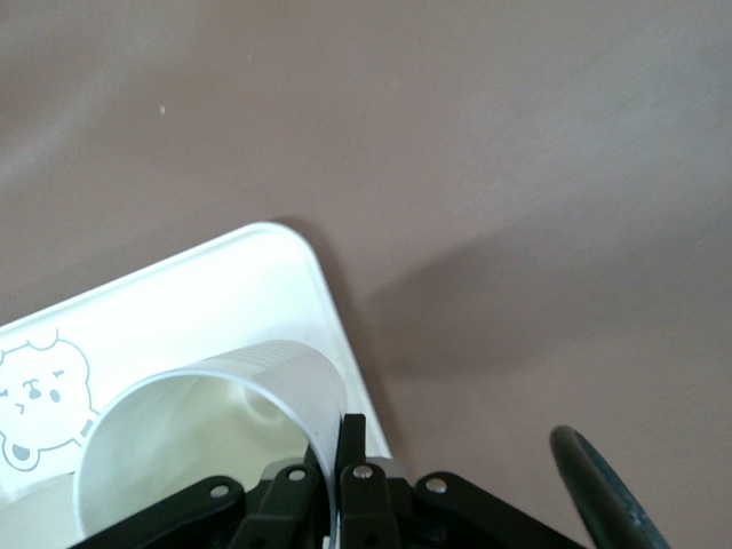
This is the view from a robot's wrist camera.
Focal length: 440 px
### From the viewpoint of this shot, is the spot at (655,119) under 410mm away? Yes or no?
yes

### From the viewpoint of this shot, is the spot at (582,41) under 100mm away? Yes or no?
no

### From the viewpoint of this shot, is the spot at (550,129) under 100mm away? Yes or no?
no

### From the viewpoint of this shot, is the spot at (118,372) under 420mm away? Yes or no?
yes

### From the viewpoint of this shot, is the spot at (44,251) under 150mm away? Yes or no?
no

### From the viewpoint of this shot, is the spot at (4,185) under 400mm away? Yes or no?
yes

